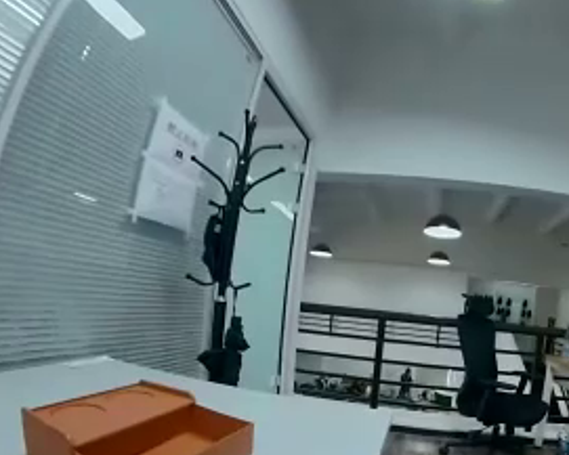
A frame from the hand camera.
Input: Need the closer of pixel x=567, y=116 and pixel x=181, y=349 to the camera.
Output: pixel x=181, y=349
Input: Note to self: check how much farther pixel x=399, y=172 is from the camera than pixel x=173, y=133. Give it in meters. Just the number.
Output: 1.21
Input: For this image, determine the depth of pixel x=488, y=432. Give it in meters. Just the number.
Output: 1.61
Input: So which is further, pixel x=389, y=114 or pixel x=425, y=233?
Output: pixel x=425, y=233
